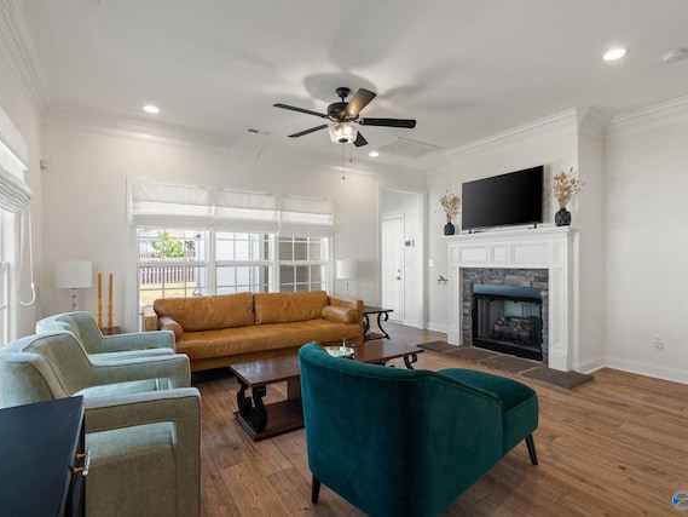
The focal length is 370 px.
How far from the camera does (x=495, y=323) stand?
4861 mm

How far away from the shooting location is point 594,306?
4054 millimetres

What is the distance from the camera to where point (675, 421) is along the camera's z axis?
2768 mm

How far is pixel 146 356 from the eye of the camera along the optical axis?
264 centimetres

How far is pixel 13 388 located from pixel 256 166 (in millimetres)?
3894

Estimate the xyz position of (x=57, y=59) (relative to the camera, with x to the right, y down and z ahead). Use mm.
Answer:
(-2210, -1534, 2966)

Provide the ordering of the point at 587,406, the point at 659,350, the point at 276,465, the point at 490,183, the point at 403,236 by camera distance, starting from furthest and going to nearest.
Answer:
the point at 403,236
the point at 490,183
the point at 659,350
the point at 587,406
the point at 276,465

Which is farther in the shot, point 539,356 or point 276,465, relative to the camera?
point 539,356

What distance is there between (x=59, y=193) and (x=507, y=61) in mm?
4401

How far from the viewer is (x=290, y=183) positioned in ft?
17.2

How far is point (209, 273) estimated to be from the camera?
4.74 meters

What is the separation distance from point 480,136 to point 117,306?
4710 millimetres

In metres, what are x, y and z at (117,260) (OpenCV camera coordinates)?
(-2.48, 0.03, 4.19)

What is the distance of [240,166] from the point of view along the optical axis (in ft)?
16.1

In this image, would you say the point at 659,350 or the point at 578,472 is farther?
the point at 659,350

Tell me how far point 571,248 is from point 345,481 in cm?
349

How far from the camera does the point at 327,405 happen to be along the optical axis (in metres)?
1.69

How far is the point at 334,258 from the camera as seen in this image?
556 centimetres

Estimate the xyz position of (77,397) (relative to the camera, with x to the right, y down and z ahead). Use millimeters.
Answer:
(-873, 457, 1260)

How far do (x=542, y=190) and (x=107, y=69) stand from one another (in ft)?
14.4

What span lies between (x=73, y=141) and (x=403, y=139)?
3.64 metres

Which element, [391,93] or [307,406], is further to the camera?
[391,93]

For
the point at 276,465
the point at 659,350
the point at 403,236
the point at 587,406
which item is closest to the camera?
the point at 276,465
